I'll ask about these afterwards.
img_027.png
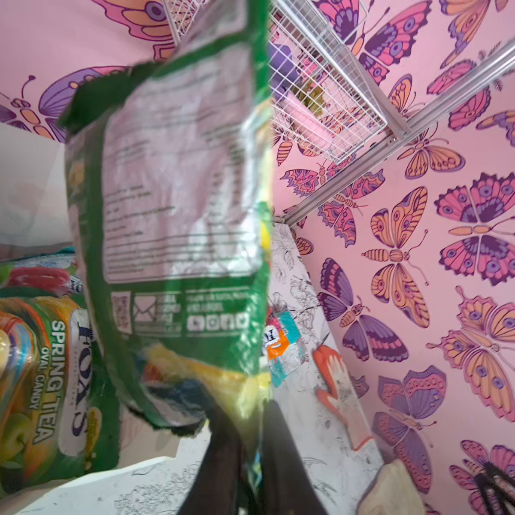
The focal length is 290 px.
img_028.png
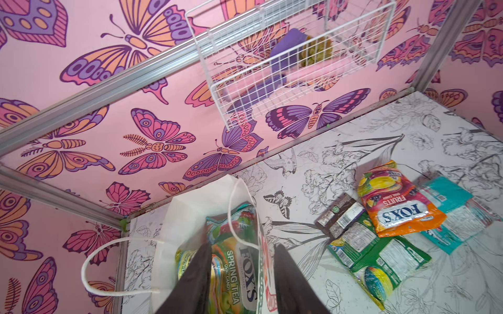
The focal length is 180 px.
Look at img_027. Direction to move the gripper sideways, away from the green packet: right.
